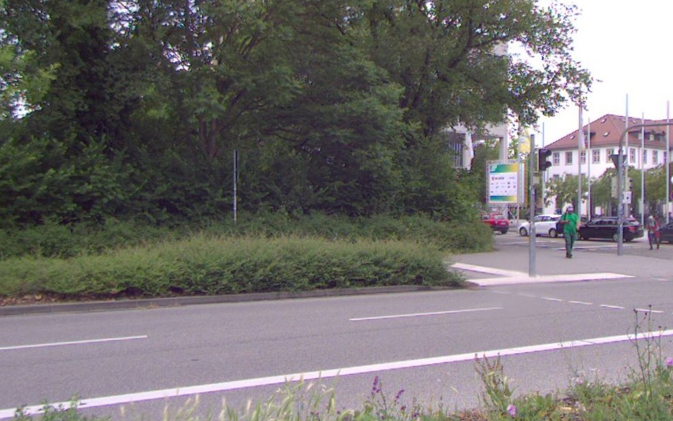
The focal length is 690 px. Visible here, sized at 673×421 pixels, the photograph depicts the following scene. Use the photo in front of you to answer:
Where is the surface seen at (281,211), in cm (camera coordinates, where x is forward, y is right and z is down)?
(2144, -171, 1)

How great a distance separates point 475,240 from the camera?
25.5 meters

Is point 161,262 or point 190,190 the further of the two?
point 190,190

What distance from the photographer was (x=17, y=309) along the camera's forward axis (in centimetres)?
1035

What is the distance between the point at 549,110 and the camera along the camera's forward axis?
34347 millimetres

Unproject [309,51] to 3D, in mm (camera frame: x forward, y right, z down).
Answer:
(28314, -1121, -6280)

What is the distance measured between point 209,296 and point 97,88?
10.6m

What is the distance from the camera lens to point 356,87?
2485 cm

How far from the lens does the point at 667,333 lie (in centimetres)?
841

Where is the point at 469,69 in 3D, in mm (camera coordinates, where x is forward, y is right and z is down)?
(33757, 6519, -6631)

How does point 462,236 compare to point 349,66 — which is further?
point 462,236

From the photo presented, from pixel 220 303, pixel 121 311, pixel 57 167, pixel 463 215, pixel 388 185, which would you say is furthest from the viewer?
pixel 463 215

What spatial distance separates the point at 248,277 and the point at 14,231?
780cm

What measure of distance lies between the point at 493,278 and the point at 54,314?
31.9ft

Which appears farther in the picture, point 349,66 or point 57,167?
point 349,66

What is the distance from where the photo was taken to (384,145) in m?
22.9

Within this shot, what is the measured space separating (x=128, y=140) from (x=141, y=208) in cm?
324

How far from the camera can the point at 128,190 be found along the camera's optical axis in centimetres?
1972

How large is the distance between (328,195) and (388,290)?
30.1 feet

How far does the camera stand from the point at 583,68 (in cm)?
3274

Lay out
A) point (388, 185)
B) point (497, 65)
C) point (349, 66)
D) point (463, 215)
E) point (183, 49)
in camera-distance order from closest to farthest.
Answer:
1. point (183, 49)
2. point (349, 66)
3. point (388, 185)
4. point (463, 215)
5. point (497, 65)

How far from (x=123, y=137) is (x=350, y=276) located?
10589 millimetres

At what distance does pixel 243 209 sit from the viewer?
66.9 ft
